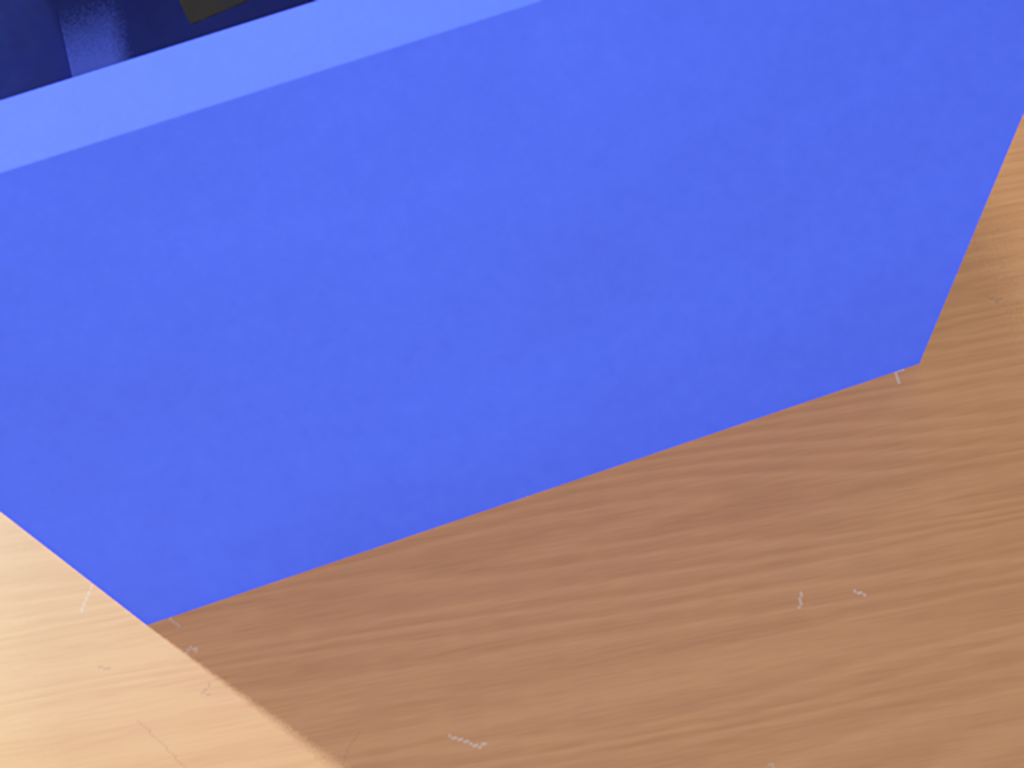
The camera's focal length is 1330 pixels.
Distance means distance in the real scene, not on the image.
The estimated distance from the spot at pixel column 126, row 273 to the spot at pixel column 601, row 395 is 4.7 inches.
The estimated distance from the spot at pixel column 426, row 89 to the spot at pixel column 992, row 461 is 7.7 inches.
The estimated distance from the spot at pixel column 185, row 665 to the spot at pixel column 403, row 290 is 5.4 inches.
Looking at the spot at pixel column 426, row 89 and the spot at pixel column 185, row 665, what sits nearer the lens is the spot at pixel column 426, row 89.
Between the spot at pixel column 403, row 290 and the spot at pixel column 992, row 461, the one that comes first in depth is the spot at pixel column 403, row 290.
For the spot at pixel column 126, row 273 versus the spot at pixel column 601, row 395, closer to the camera is the spot at pixel column 126, row 273.
